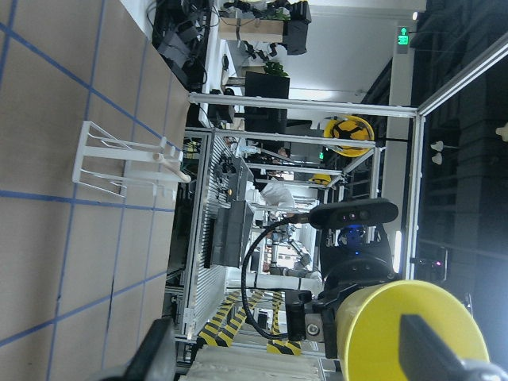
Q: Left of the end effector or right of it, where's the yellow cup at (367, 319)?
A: It's right for the yellow cup at (367, 319).
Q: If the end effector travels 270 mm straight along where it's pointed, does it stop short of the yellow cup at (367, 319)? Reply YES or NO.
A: NO.
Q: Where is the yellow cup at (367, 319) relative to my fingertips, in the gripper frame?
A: Go 71 mm right, 49 mm down and 108 mm forward.
